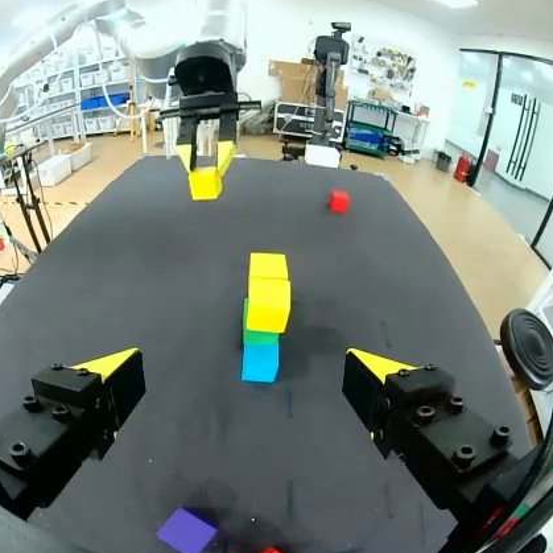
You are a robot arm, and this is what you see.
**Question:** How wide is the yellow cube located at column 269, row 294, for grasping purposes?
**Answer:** A gripper closing on the yellow cube located at column 269, row 294 needs an opening of about 1.2 inches.

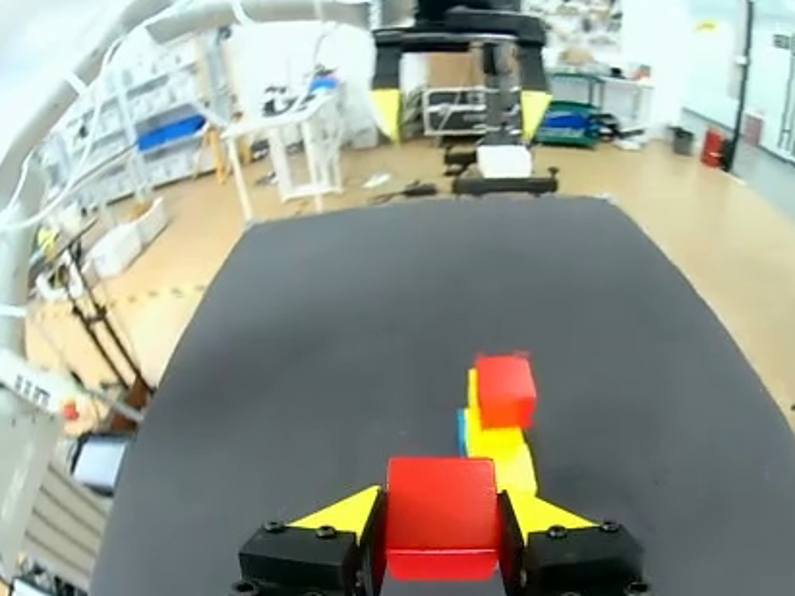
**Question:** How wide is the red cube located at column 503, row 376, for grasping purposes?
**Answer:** A gripper closing on the red cube located at column 503, row 376 needs an opening of about 1.2 inches.

